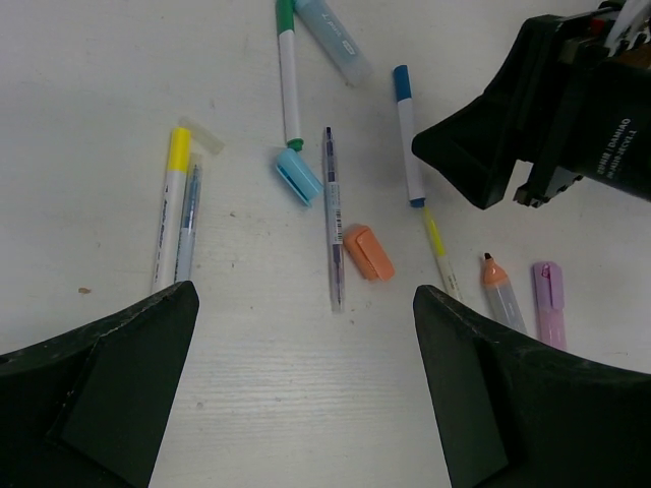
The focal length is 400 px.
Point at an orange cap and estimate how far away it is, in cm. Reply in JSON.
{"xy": [369, 256], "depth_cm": 30.5}
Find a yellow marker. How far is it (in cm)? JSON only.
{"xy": [444, 263], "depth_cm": 34.2}
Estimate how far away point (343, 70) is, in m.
0.322
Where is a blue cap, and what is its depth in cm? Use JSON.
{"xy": [292, 168], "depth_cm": 28.6}
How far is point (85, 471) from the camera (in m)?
0.083
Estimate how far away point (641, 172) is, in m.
0.183
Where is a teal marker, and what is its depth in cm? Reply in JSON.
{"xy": [288, 55], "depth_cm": 30.5}
